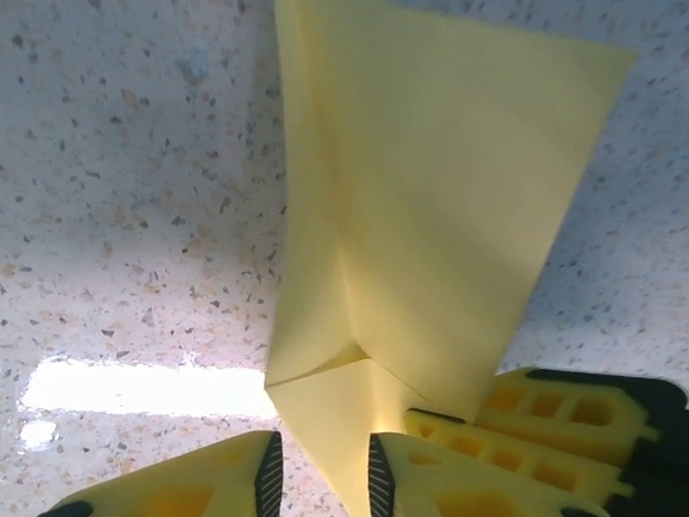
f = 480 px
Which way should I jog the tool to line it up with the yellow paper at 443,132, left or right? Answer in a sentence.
For alignment with the yellow paper at 443,132, the direction of travel is right.

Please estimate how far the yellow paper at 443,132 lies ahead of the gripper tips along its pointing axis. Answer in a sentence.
The forward distance from the fingertips along the gripper's pointing direction to the yellow paper at 443,132 is 4.5 cm.

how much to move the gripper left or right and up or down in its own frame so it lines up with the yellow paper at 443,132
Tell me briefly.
Move 2.6 cm to the right and 5.3 cm up.

